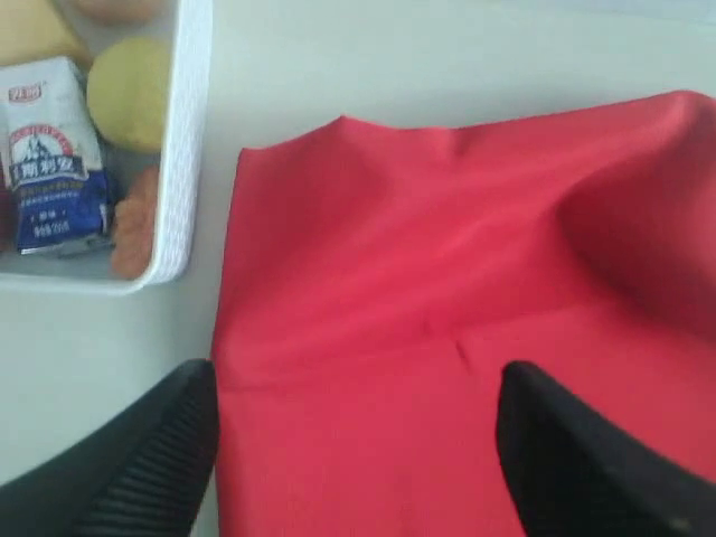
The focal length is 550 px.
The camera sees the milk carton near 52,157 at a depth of 0.282 m.
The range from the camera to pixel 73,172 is 0.284 m.
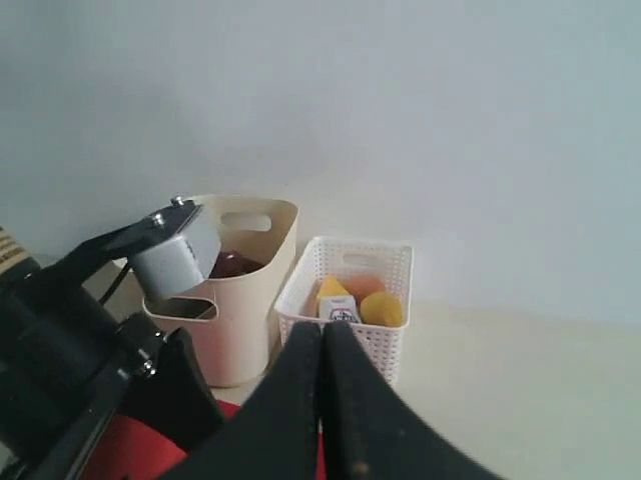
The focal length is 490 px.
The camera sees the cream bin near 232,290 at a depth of 0.491 m.
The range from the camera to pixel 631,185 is 0.589 m.
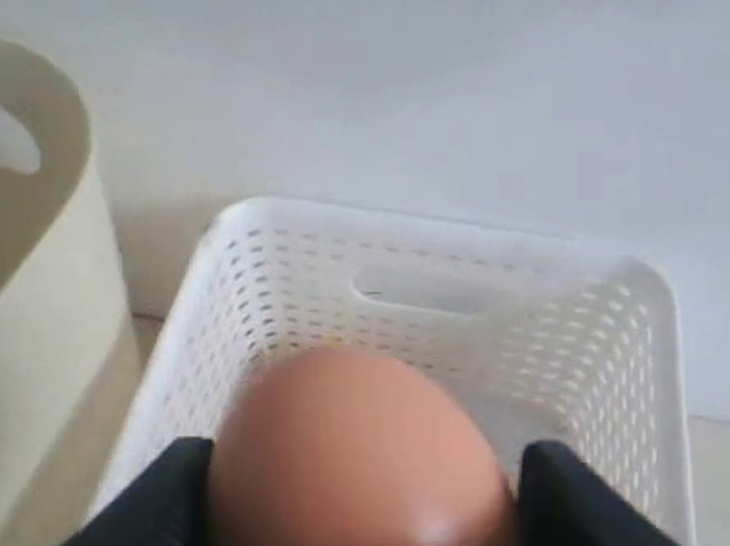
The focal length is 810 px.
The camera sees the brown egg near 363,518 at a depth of 0.094 m.
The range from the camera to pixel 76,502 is 0.248 m.
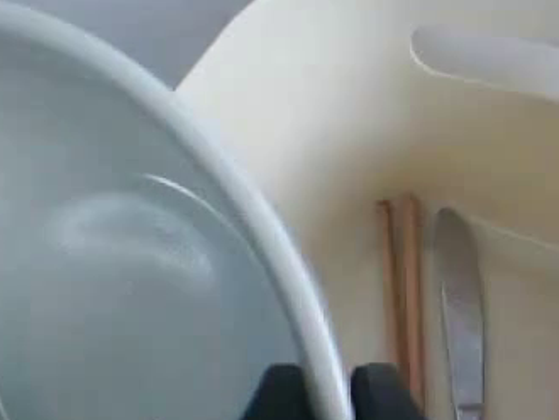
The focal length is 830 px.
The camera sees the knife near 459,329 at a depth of 0.357 m.
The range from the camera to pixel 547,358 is 0.341 m.
